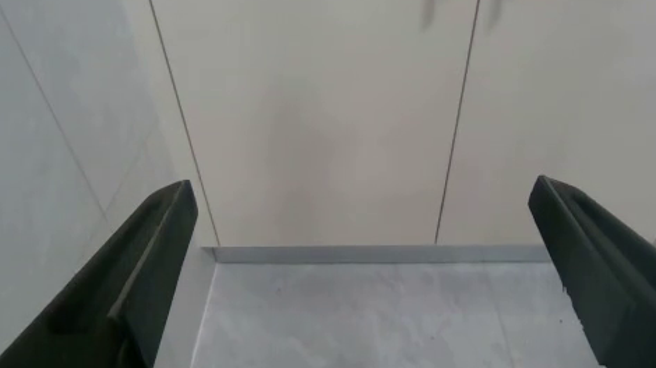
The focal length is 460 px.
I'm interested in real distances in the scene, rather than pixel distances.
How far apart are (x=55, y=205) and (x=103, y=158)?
95mm

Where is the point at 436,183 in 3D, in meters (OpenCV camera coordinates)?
(0.165, -0.001, 0.694)

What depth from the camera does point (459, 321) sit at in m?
0.819

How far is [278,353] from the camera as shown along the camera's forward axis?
0.783 m

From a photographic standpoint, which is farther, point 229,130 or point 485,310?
point 485,310

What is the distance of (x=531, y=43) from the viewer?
0.565 metres

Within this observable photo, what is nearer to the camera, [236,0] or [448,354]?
[236,0]

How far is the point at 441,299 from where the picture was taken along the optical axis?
0.854 meters

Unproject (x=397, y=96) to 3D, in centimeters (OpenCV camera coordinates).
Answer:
(9.1, -11.4, 60.7)

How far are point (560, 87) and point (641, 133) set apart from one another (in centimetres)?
15.6

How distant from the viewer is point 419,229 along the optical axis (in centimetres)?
75.0

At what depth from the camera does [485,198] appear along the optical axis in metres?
0.712

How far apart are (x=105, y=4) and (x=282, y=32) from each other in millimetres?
192

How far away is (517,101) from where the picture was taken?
0.612m

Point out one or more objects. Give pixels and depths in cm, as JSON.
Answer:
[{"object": "double cabinet doors", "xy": [447, 96], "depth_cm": 60.7}]

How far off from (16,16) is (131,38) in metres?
0.181

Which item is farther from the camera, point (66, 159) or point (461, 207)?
point (461, 207)

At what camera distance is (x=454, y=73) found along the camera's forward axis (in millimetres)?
588
